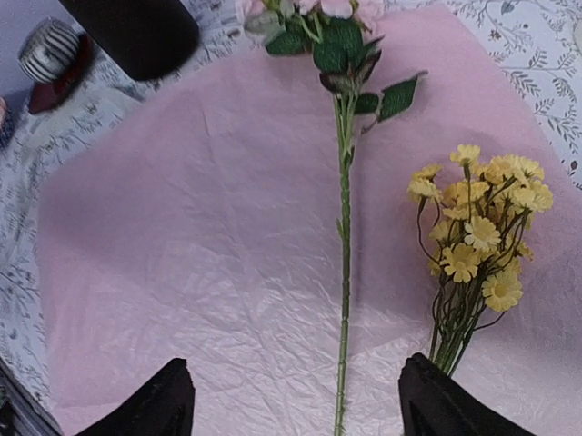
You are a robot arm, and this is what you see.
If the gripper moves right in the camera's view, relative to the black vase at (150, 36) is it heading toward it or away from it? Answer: away from it
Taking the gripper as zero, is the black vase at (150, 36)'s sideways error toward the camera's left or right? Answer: left
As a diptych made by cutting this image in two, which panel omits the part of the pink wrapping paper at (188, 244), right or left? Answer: right
